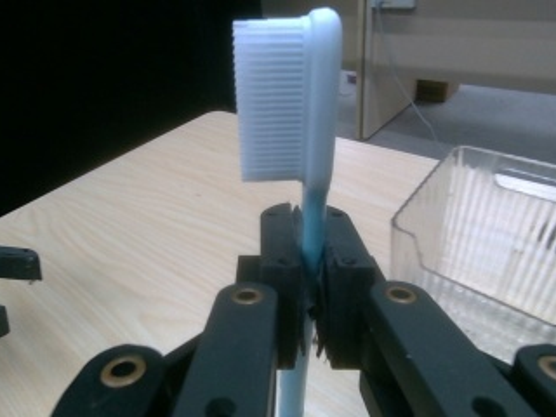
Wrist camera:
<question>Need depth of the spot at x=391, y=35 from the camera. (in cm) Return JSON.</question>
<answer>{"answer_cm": 158.3}</answer>
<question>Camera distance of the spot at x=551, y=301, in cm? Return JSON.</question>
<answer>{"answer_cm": 26.1}</answer>
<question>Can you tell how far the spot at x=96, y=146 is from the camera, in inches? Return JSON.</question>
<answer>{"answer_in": 44.9}</answer>
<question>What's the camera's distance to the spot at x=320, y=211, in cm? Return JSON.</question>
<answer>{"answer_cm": 8.2}</answer>
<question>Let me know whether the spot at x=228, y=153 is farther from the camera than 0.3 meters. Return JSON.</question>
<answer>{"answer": true}</answer>
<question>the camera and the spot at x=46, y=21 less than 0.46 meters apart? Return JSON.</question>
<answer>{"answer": false}</answer>
